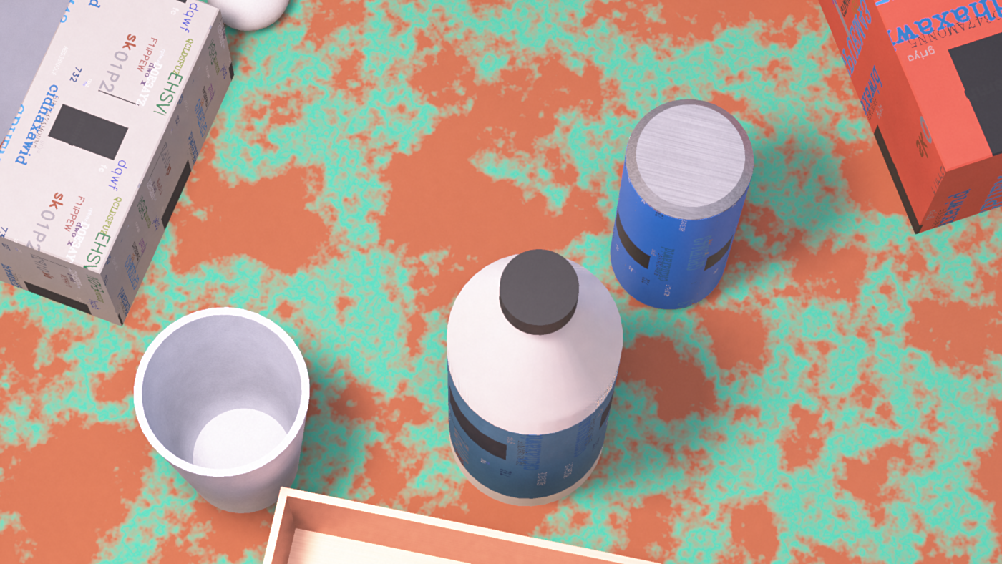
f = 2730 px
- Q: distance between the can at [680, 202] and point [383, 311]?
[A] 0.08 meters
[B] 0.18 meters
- [B]
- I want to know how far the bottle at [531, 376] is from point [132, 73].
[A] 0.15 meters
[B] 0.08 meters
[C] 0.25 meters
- [C]
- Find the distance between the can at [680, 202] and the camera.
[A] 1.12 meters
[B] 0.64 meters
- [A]
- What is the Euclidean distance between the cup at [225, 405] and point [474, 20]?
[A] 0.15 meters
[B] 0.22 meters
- [B]
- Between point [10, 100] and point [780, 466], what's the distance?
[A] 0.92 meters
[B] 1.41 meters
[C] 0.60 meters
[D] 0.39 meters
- [A]
